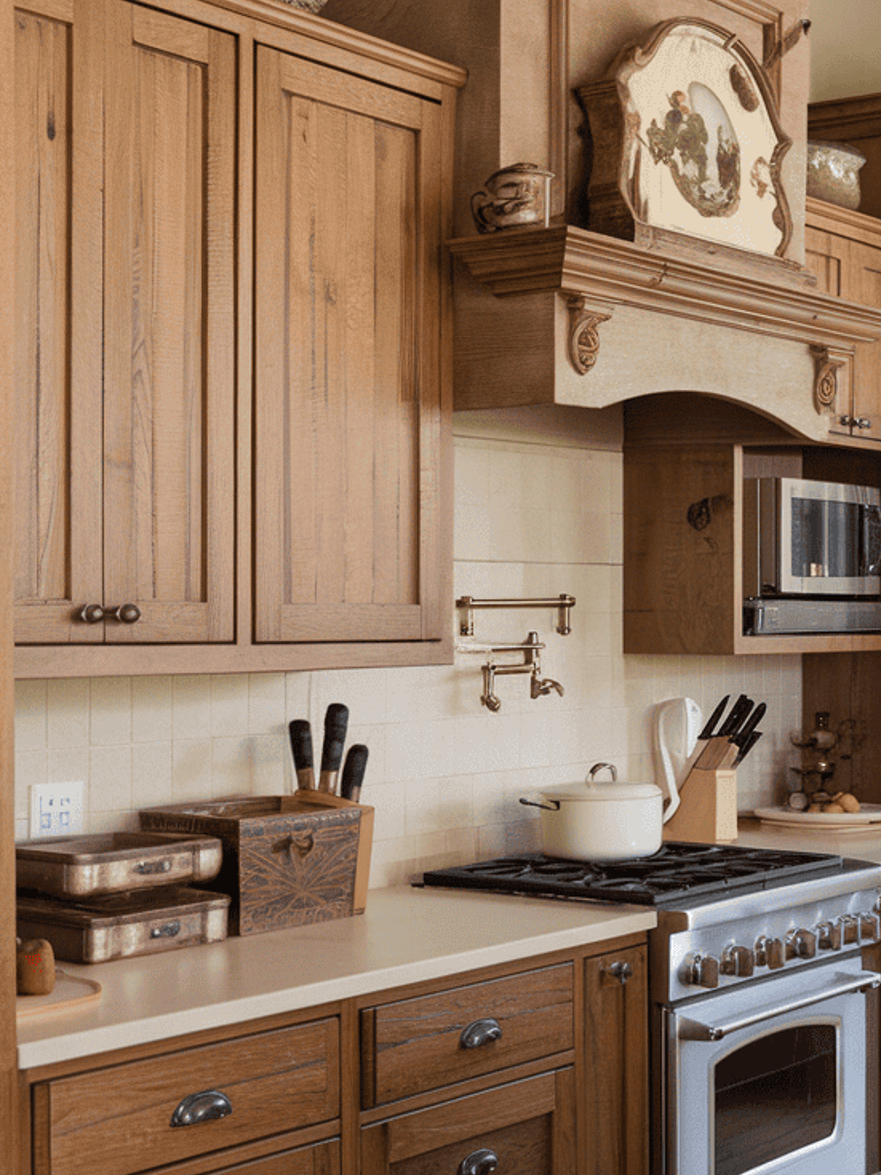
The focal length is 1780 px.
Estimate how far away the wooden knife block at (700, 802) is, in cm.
396.7
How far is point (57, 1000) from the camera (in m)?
2.27
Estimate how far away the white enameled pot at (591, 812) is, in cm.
353.3
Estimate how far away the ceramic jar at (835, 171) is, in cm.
441.8
